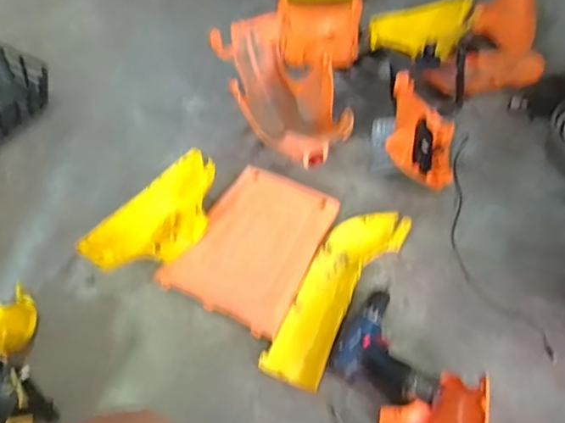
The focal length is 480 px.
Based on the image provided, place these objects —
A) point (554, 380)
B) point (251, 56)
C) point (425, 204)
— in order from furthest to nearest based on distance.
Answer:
point (251, 56) → point (425, 204) → point (554, 380)

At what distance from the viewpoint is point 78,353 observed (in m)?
0.870

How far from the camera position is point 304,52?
52.56 inches

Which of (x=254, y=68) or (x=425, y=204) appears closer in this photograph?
(x=425, y=204)

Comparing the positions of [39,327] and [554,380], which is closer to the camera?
[554,380]

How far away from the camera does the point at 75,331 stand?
895mm

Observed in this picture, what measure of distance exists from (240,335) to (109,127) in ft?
2.449

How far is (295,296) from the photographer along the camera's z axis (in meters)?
0.897

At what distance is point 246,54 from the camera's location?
1.210 meters

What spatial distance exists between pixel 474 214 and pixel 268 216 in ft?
1.444

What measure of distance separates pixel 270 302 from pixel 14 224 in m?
0.617

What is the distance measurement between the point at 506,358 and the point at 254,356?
43.7 centimetres

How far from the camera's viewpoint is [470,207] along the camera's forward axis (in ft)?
3.407

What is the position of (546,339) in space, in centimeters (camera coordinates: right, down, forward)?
(47.4, 23.0, 85.8)

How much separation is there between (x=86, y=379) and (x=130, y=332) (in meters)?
0.108

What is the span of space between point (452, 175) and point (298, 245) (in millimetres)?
389

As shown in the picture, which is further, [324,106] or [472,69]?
[472,69]

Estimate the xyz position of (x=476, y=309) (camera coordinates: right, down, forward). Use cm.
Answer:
(36.3, 18.4, 89.4)

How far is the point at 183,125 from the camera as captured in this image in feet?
4.070

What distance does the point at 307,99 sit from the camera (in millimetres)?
1156

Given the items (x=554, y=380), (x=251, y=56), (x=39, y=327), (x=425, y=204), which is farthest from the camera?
(x=251, y=56)

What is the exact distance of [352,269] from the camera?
3.056 ft

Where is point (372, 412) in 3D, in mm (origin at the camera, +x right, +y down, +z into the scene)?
(149, 334, 788)
